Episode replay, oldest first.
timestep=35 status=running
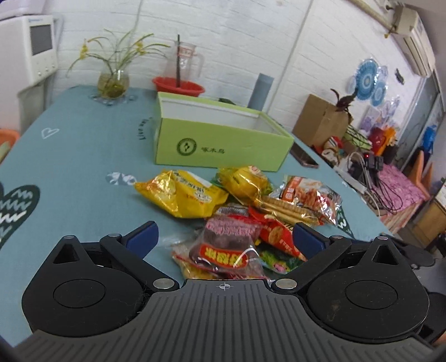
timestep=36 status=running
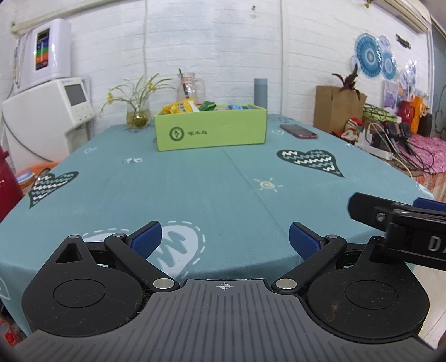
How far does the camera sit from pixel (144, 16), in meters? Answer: 0.694
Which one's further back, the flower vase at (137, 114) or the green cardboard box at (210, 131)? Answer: flower vase
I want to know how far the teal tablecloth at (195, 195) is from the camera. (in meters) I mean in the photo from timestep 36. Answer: 0.316
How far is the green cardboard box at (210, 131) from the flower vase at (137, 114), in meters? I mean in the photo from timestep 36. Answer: 0.450
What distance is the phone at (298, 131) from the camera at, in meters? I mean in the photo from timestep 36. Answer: 0.652
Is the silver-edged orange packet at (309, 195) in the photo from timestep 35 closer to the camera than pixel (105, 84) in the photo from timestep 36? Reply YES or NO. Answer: YES
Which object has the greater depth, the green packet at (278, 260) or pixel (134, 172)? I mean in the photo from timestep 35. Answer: pixel (134, 172)
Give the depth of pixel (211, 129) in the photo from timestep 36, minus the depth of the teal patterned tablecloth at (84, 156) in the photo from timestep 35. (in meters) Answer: 0.190
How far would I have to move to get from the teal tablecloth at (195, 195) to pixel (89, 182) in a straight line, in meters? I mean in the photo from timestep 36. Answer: 0.238
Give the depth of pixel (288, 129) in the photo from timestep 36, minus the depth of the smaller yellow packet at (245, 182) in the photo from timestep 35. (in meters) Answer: 0.381
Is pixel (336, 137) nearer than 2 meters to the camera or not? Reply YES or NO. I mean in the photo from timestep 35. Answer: YES
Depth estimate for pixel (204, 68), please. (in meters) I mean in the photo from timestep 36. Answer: 0.882
